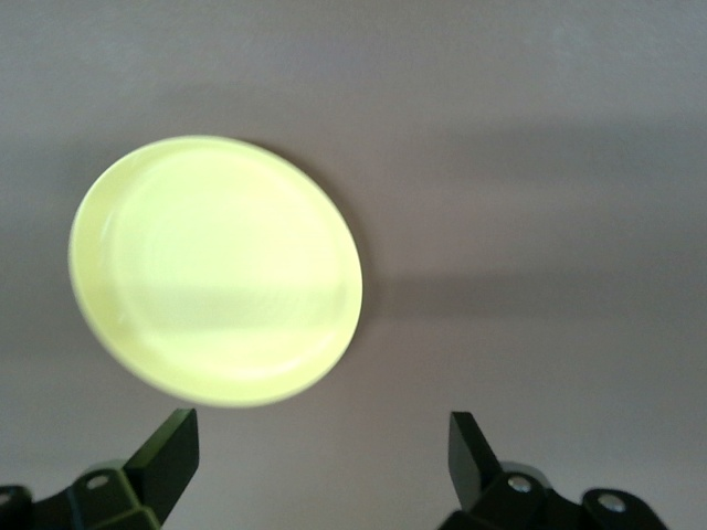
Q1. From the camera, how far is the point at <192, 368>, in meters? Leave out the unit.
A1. 0.311

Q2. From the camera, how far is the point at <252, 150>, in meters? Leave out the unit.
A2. 0.242

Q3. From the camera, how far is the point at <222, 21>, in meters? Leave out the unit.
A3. 0.230

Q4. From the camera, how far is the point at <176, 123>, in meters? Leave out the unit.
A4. 0.251

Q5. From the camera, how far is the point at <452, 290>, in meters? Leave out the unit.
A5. 0.288

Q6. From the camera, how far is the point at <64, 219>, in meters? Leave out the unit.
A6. 0.276

